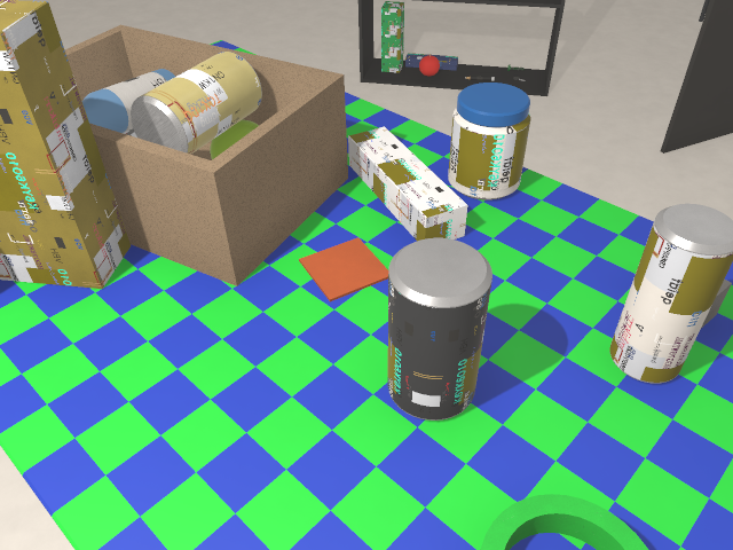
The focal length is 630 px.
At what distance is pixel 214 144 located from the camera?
65.5cm

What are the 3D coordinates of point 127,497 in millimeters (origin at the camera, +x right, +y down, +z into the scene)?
(-158, 147, 419)

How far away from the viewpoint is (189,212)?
54.1cm

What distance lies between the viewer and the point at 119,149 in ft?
1.758

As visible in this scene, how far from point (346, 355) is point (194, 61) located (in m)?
0.391

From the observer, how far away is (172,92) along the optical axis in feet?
1.863

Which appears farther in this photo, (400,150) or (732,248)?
(400,150)

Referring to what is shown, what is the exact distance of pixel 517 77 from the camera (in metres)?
2.240

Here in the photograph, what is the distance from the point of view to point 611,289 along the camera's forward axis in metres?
0.561

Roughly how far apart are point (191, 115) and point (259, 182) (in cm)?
9.1

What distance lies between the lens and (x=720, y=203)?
66.05 inches

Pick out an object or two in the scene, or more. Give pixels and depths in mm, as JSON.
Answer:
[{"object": "can", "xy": [672, 291], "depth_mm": 420}, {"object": "box", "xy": [407, 186], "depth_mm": 620}]

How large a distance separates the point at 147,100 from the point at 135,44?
0.681 feet

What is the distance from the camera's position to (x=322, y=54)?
2456 mm

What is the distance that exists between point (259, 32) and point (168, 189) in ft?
7.595

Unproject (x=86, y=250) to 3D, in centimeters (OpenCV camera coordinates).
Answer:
(-23.9, -2.1, 54.2)

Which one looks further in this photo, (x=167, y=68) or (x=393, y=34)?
(x=393, y=34)

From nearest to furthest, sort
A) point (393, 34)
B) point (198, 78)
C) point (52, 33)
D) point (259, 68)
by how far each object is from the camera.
1. point (52, 33)
2. point (198, 78)
3. point (259, 68)
4. point (393, 34)
